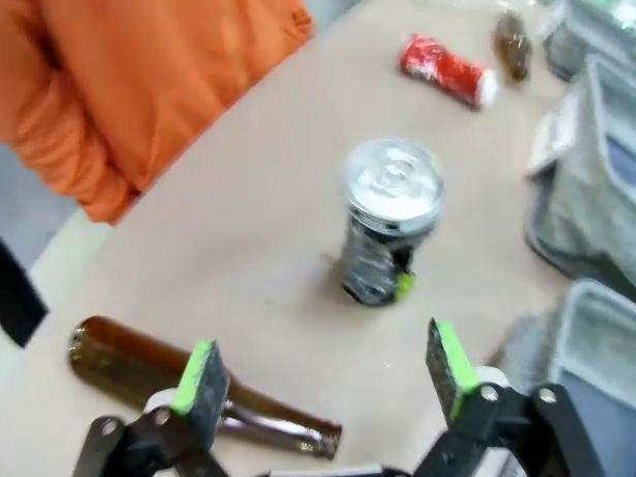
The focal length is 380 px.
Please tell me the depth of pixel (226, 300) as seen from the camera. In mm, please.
285
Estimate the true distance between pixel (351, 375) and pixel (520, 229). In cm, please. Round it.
21
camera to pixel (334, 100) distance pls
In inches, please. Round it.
16
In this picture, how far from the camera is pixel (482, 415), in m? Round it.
0.08
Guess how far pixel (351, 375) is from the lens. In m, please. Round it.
0.26
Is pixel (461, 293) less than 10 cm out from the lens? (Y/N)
N
